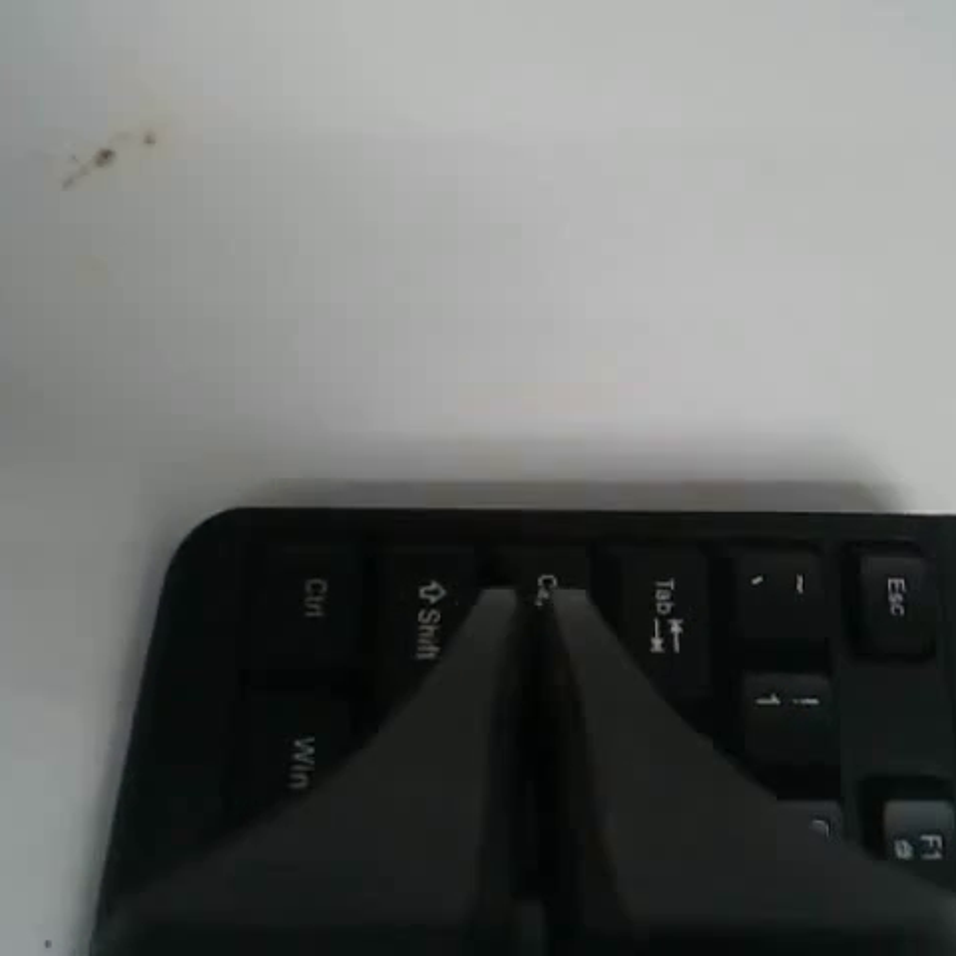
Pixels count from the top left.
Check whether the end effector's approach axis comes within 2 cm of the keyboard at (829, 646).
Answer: no
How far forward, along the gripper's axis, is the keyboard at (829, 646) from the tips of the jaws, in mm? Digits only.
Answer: 38
